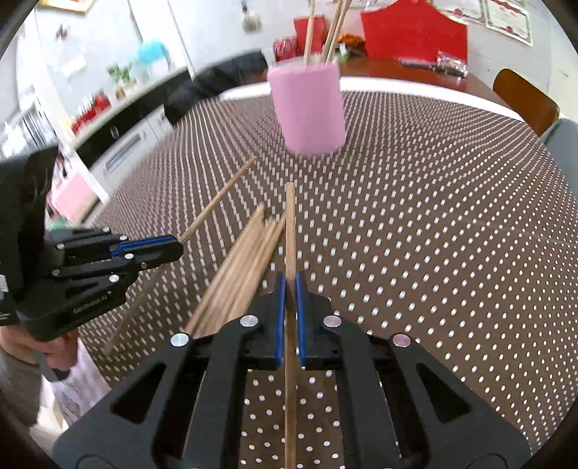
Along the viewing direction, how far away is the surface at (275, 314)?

In this image, the depth of the surface at (275, 314) is roughly 8.3 cm.

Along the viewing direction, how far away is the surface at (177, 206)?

In this image, the depth of the surface at (177, 206) is roughly 26.3 cm.

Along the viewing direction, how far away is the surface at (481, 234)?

In this image, the depth of the surface at (481, 234) is roughly 14.6 cm.

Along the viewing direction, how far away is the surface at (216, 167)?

In this image, the depth of the surface at (216, 167) is roughly 29.7 cm.

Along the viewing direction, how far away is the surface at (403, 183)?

In this image, the depth of the surface at (403, 183) is roughly 20.4 cm.

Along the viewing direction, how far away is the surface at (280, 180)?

In this image, the depth of the surface at (280, 180) is roughly 24.6 cm.

